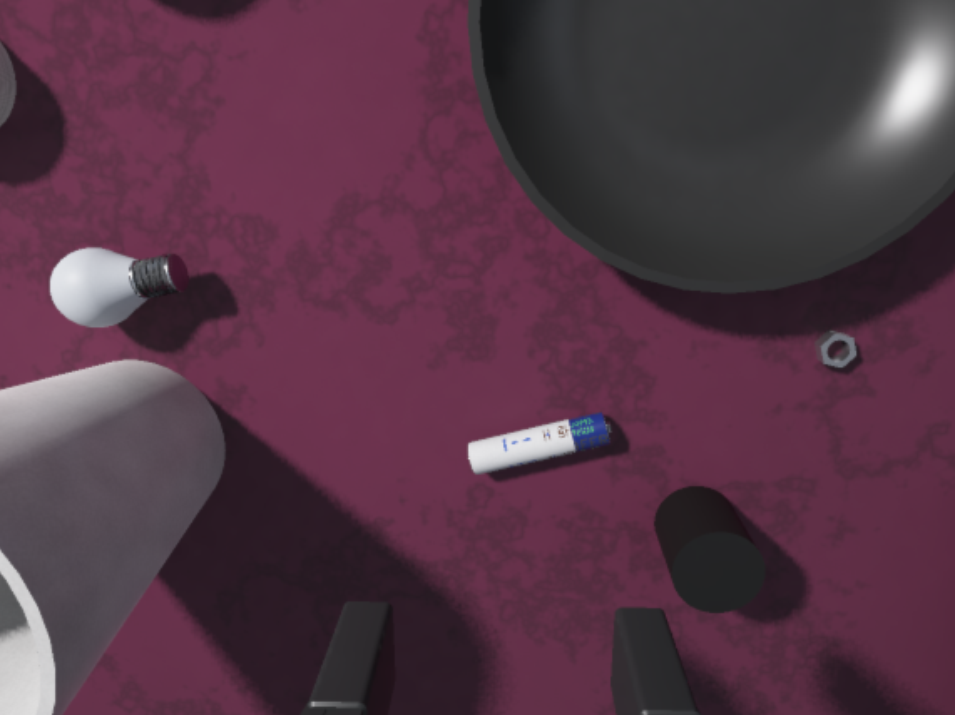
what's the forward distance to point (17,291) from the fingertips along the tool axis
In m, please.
~0.101 m

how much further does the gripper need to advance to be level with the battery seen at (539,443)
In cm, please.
~8.4 cm

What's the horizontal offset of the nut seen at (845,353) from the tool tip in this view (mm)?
right: 103 mm

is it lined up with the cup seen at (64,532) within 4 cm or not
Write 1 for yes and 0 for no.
0

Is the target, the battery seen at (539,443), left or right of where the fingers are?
right

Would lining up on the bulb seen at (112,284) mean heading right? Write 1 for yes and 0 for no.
0

